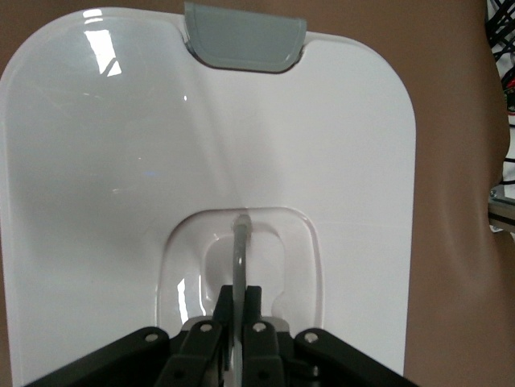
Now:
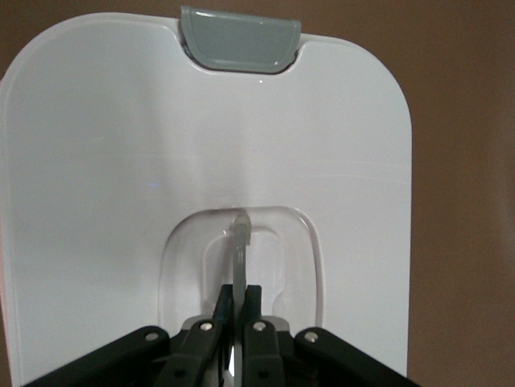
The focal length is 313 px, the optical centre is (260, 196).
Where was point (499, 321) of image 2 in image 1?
[453, 321]
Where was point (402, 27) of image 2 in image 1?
hidden
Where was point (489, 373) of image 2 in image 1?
[447, 358]
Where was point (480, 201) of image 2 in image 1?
[426, 234]
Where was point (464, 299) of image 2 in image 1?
[418, 309]
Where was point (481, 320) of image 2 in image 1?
[436, 322]
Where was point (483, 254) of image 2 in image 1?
[433, 274]
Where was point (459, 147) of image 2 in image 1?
hidden
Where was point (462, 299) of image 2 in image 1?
[415, 310]
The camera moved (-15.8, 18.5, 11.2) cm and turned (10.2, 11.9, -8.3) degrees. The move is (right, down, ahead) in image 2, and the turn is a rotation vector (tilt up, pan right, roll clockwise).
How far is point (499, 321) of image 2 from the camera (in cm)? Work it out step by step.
Same point in image 1: (453, 321)
Lens distortion: small
Without the rotation = (453, 321) rotated by (-10.2, -11.9, 8.3) degrees = (363, 398)
Disparity in x = 363 - 499 = -136 px
Pixels from centre = 363 - 260 = 103 px
Depth = (focal length × move right - pixels from centre × move ahead) / disparity = (313 × (-15.8) - 103 × 11.2) / (-136) = (-4945.4 - 1153.6) / (-136) = -6099 / (-136) = 44.8 cm
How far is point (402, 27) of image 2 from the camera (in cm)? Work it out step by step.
Same point in image 1: hidden, so can't triangulate
Estimated depth ≈ 38.7 cm
